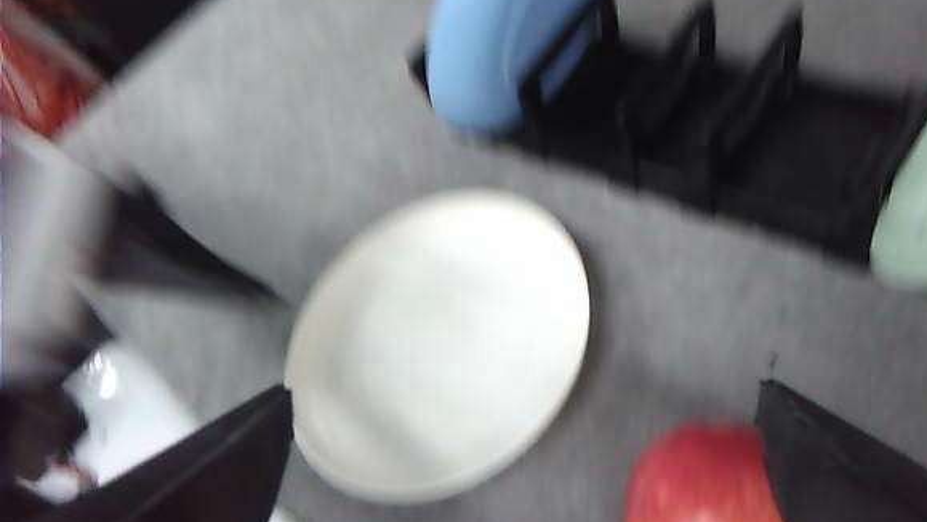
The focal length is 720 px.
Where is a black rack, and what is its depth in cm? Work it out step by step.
Location: (774, 146)
Opposite edges: (562, 31), (909, 148)
Size in pixels = √((909 − 562)² + (148 − 31)²) = 366 px
Physical size ≈ 22.5 cm
Depth = focal length × physical size / size in pixels = 720 × 22.5 / 366 = 44.3 cm
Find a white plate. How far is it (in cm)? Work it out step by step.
Location: (439, 338)
Opposite edges: (315, 469), (560, 224)
Size in pixels = √((560 − 315)² + (469 − 224)²) = 346 px
Physical size ≈ 20.2 cm
Depth = focal length × physical size / size in pixels = 720 × 20.2 / 346 = 42.0 cm
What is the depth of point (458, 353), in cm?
44.9
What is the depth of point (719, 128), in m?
0.409
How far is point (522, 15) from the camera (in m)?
0.426
